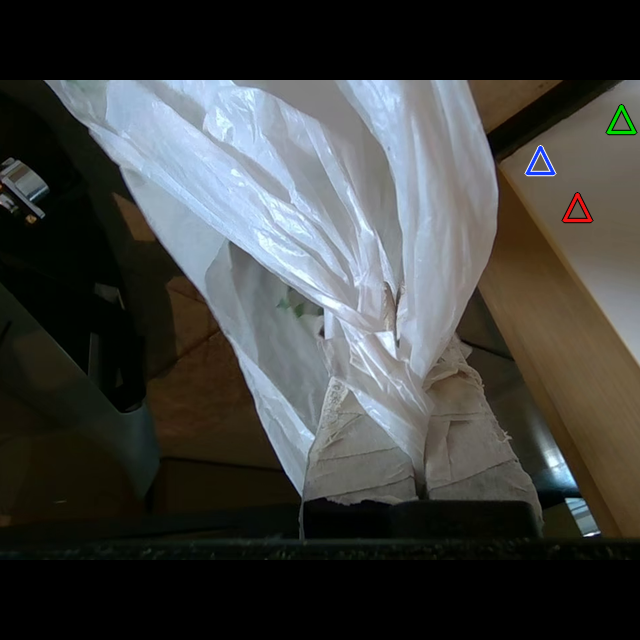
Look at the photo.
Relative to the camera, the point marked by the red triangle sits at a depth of 20 inches.
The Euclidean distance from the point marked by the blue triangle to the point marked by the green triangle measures 4 inches.
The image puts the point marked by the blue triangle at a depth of 21 inches.
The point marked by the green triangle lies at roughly 19 inches from the camera.
